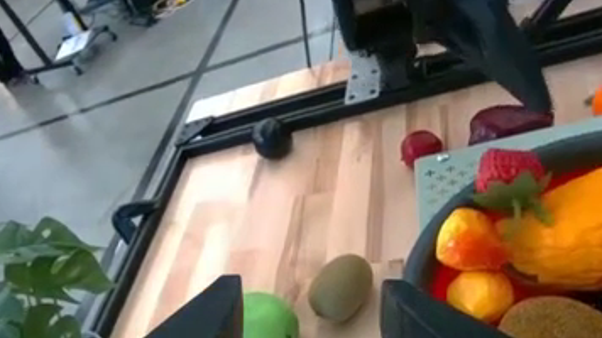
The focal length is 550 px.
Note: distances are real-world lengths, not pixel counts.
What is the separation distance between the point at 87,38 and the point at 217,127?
4.036 meters

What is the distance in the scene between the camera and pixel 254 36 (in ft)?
11.487

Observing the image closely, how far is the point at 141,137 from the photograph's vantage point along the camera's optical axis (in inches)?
120.89

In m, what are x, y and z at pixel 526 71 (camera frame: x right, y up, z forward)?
(0.089, 0.038, 0.228)

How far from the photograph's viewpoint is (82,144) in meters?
3.308

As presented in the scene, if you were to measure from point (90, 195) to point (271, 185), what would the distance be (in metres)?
2.314

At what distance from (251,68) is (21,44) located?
9.032 feet

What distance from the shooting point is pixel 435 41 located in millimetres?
273

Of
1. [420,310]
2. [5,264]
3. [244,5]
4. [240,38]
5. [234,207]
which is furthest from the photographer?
[244,5]

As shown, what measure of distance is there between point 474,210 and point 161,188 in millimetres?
627

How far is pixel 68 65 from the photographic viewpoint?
4.372 m

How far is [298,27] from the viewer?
10.994 ft

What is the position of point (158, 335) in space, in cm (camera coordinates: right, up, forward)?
(-2.1, -2.4, 7.6)

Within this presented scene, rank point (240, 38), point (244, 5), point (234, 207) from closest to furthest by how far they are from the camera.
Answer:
point (234, 207)
point (240, 38)
point (244, 5)

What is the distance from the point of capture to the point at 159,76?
362.9 cm

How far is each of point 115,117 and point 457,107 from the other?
3.033m

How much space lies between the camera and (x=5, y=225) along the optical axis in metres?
0.480

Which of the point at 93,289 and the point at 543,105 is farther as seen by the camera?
the point at 93,289

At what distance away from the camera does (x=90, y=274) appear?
472 millimetres

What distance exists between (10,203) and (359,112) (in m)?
2.924

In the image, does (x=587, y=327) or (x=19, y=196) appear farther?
(x=19, y=196)

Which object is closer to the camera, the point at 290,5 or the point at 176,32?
the point at 290,5

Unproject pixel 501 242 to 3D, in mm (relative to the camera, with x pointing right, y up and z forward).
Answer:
(95, -35, 267)
